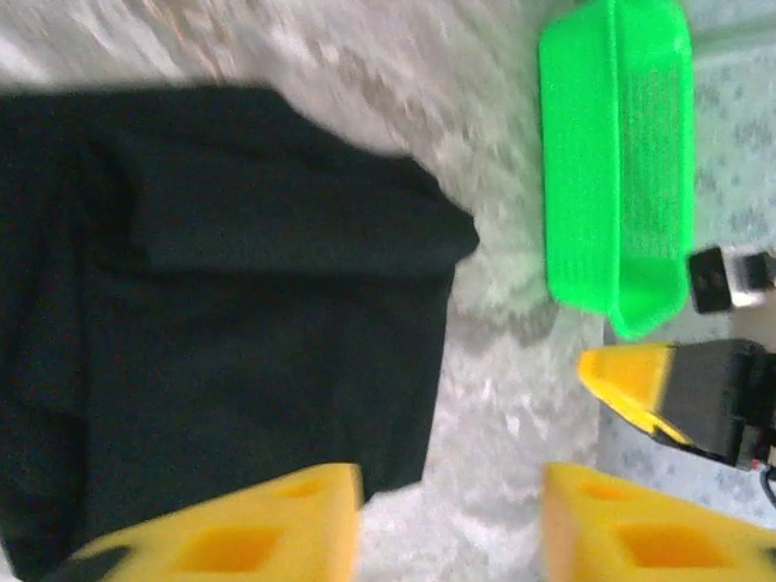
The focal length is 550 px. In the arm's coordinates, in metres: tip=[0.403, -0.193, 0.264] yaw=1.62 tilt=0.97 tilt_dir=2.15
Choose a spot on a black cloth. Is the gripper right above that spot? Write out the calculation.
Black cloth: at (217, 281)
Spot straight below the gripper: (37, 362)
Offset right in the image ≈ 0.081 m
Offset up in the image ≈ 0.035 m
Image right, in the arm's axes = (cos(yaw), sin(yaw)) = (cos(1.62), sin(1.62)) = (-0.049, 0.999)
Image up, in the arm's axes = (-sin(yaw), cos(yaw)) = (-0.999, -0.049)
Move = offset right × image right + offset up × image up = 0.081 × (-0.049, 0.999) + 0.035 × (-0.999, -0.049) = (-0.039, 0.079) m
New position = tip + move = (0.403, -0.193) + (-0.039, 0.079) = (0.364, -0.114) m
Distance to move = √((-0.039)² + 0.079²) = 0.088 m
Lined up (within 0.02 m)? 0.088 ≥ 0.02, so no
